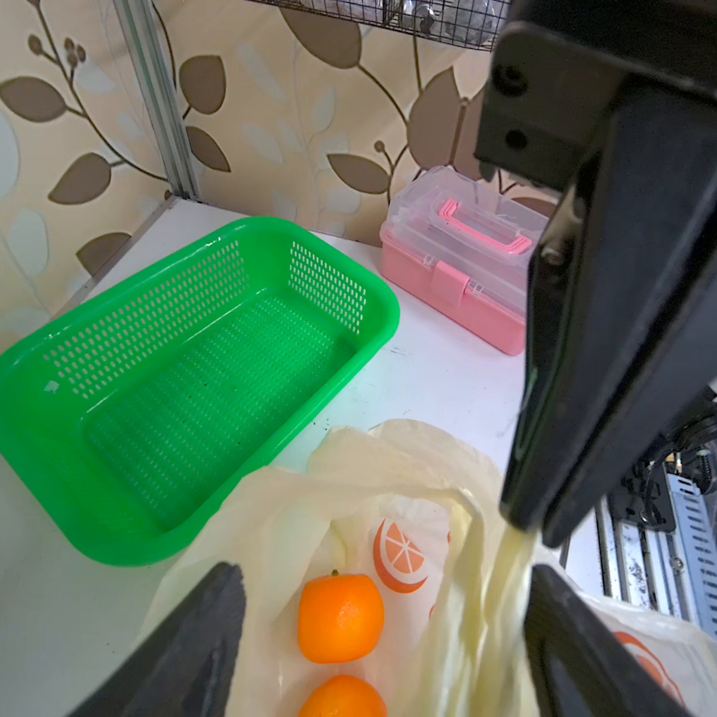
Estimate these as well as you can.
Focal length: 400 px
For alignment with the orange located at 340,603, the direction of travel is left.
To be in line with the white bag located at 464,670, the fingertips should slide 1.9 centimetres to the right.
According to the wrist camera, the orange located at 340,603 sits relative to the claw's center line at 23.0 centimetres down.
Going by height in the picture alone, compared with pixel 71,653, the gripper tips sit higher.
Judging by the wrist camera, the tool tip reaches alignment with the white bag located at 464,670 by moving down.
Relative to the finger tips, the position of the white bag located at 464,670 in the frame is lower.
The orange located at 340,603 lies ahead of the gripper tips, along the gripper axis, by 14.6 centimetres.
